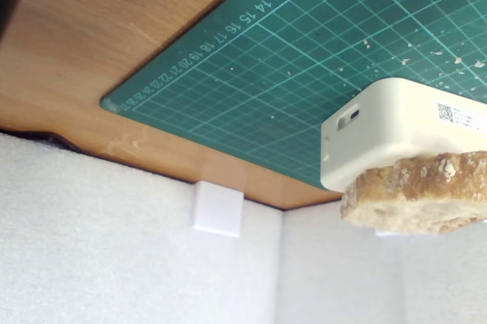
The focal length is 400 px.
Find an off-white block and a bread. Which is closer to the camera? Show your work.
Off-white block: pixel (218, 206), depth: about 59.9 cm
Bread: pixel (425, 196), depth: about 27.4 cm
Comparison: 27.4 < 59.9
Answer: bread
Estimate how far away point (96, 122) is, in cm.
43.2
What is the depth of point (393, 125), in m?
0.297
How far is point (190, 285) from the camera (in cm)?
54.9
